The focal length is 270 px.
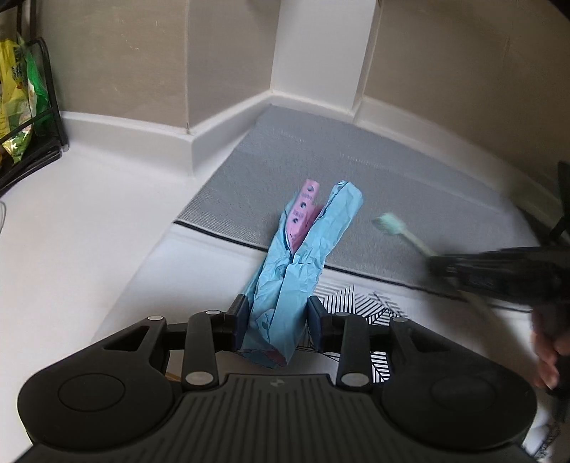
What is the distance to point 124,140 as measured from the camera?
0.985 ft

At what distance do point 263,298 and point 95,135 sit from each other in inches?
15.07

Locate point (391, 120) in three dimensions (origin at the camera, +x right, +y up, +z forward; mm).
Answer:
(246, 254, 503)

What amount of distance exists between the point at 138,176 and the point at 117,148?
2.96 inches

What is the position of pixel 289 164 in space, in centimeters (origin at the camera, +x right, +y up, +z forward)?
(1.3, 9.3, 33.0)

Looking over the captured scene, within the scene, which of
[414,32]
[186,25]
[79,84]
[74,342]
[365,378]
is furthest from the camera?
[414,32]

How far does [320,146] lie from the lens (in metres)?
0.366

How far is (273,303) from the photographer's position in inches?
5.54

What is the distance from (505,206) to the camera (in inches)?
14.07

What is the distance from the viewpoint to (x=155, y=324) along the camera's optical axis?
0.088 metres

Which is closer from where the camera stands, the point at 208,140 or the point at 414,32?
the point at 208,140

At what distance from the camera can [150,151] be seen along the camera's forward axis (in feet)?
0.971

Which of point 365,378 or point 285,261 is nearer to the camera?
point 365,378

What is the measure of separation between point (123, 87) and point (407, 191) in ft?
1.332

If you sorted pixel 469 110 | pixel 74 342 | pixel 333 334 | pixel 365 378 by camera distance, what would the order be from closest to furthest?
pixel 365 378 < pixel 333 334 < pixel 74 342 < pixel 469 110

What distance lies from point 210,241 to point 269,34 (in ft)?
1.130

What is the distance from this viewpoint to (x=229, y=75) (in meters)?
0.293

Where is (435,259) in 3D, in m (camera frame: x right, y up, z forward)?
(0.159, -0.022, 0.236)

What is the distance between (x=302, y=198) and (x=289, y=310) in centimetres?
9.1

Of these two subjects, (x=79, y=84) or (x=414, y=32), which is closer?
(x=79, y=84)

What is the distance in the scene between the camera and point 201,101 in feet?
0.878

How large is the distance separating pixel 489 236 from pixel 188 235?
1.292 ft

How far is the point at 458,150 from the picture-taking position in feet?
1.547
